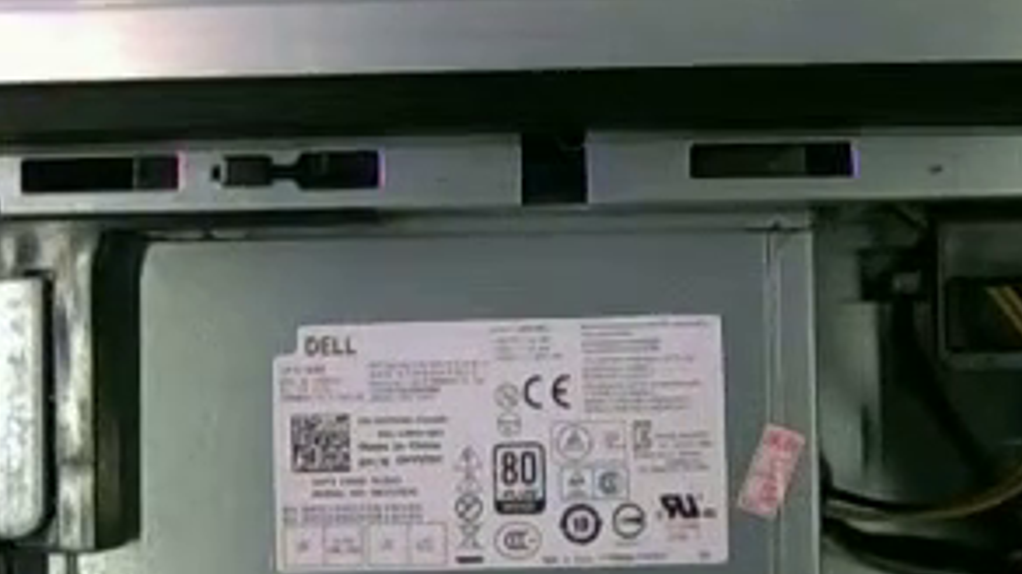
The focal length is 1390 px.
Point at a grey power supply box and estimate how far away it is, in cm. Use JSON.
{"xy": [491, 449], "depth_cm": 23.9}
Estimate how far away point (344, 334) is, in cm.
24.0
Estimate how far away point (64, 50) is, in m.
0.40
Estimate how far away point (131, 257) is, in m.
0.24
